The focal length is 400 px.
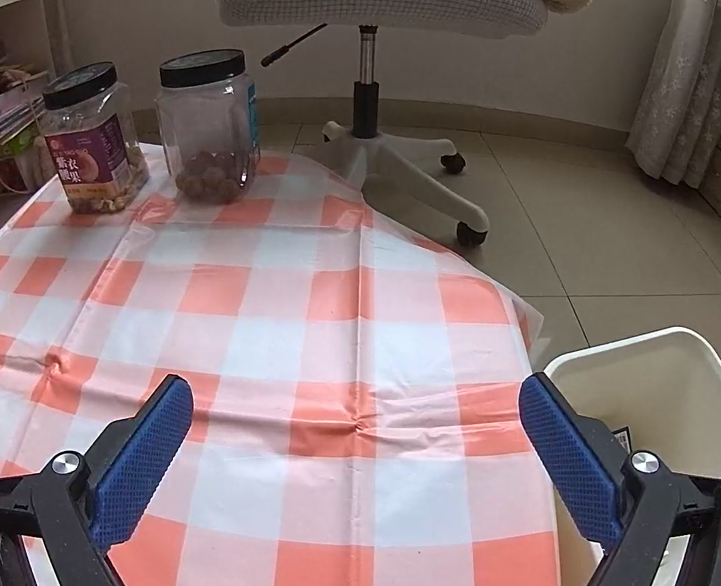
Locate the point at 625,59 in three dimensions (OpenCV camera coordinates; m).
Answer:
(0.922, -0.788, 0.988)

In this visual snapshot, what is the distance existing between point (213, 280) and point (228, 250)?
0.040m

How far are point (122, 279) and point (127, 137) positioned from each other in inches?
7.48

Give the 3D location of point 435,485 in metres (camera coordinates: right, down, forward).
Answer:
(0.045, 0.117, 0.222)

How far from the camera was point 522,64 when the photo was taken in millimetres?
1069

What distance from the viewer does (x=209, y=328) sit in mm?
302

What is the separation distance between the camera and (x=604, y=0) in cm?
85.7

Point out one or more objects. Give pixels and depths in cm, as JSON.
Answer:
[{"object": "white bin", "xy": [685, 397], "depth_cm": 30.6}, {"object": "purple-labelled nut jar", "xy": [94, 142], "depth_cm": 34.1}, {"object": "orange-and-white checked cloth", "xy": [261, 364], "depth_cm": 28.2}]

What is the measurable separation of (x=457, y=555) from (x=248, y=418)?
157 mm

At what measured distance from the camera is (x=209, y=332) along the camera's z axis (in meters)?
0.300

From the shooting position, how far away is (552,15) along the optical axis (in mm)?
932

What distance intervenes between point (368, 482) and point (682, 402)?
0.343 meters

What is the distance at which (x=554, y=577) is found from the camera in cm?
17.4

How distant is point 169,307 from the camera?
314 millimetres

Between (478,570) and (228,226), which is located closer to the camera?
(478,570)

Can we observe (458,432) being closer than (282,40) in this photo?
Yes

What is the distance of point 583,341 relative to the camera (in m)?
0.630
